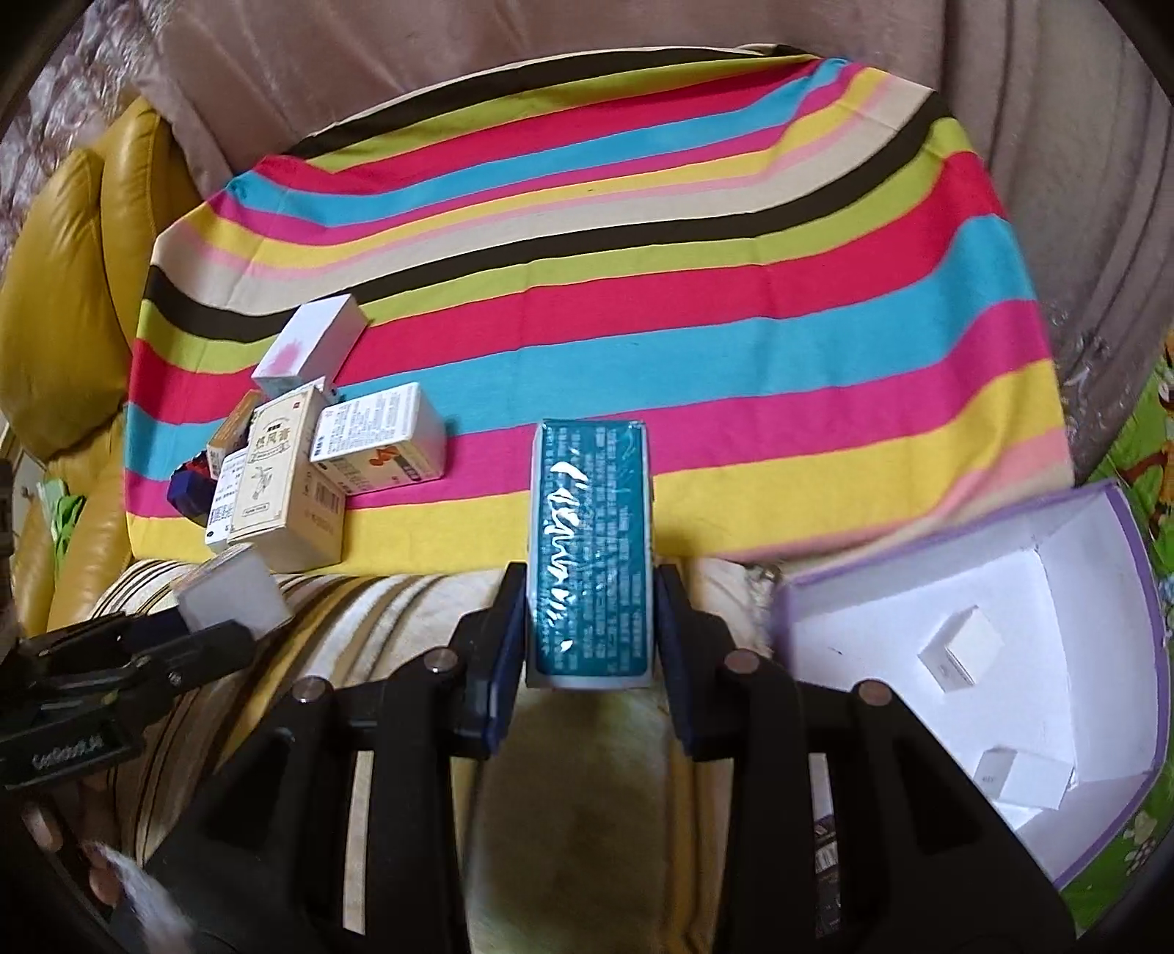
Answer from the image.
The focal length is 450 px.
* **object width the teal wrapped box:** 3 cm
